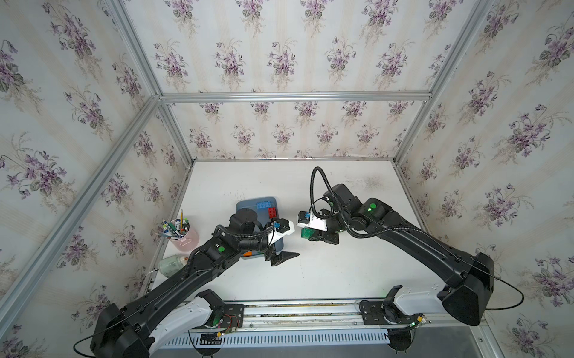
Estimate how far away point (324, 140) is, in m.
1.213
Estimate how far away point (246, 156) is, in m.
1.250
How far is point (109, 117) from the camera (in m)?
0.720
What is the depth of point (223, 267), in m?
0.550
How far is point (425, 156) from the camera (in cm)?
105.1
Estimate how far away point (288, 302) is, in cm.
78.6
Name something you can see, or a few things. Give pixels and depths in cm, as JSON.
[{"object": "pen cup with pens", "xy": [182, 235], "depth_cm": 82.1}, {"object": "white slotted cable duct", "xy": [203, 339], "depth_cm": 72.8}]
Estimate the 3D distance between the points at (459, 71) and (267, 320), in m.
1.183
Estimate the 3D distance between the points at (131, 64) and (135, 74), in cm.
3.4
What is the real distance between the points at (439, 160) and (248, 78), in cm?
91.9
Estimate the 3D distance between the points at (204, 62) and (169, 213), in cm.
70.6
